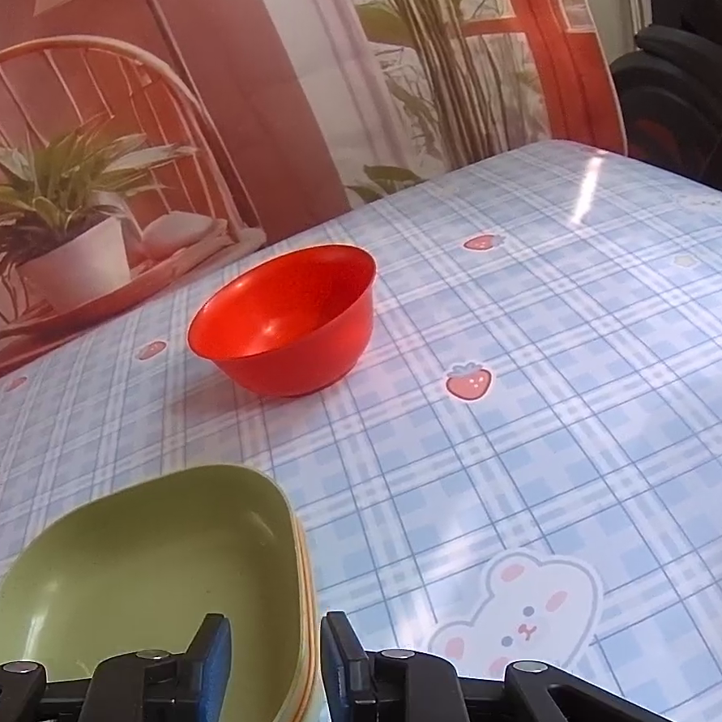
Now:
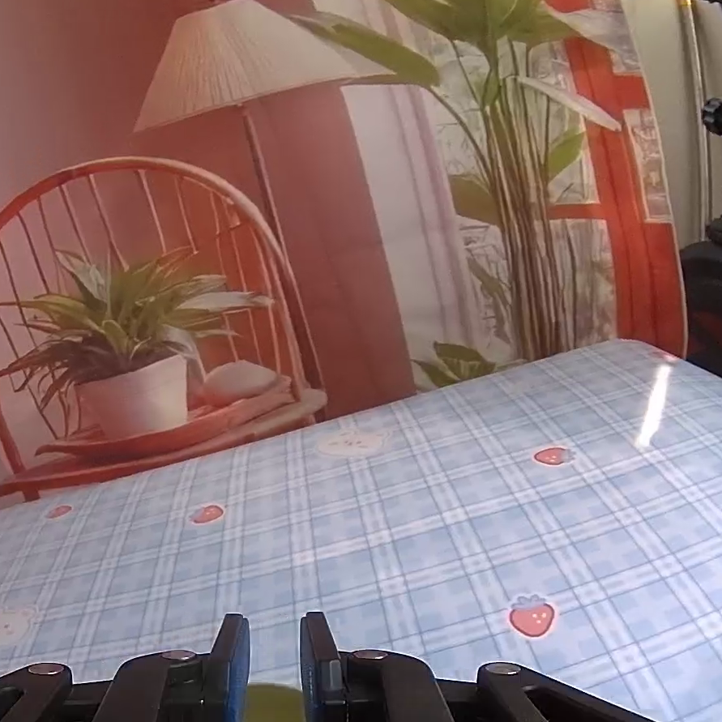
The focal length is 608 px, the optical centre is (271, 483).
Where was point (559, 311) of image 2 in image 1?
[489, 123]
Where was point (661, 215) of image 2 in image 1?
[583, 25]
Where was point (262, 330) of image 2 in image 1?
[190, 178]
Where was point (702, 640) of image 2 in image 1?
[649, 389]
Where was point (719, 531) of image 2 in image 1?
[657, 292]
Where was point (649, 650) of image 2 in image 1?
[593, 401]
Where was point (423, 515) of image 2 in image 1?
hidden
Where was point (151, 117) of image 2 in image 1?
out of view
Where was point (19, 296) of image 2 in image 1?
out of view
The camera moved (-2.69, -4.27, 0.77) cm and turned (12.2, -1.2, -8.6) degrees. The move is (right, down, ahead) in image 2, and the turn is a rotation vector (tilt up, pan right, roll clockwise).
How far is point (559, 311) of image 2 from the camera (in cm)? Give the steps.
Same point in image 1: (489, 123)
Lens distortion: too large to triangulate
Depth ≈ 68.2 cm
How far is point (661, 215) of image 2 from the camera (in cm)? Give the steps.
Same point in image 1: (583, 25)
Lens distortion: too large to triangulate
Depth ≈ 59.7 cm
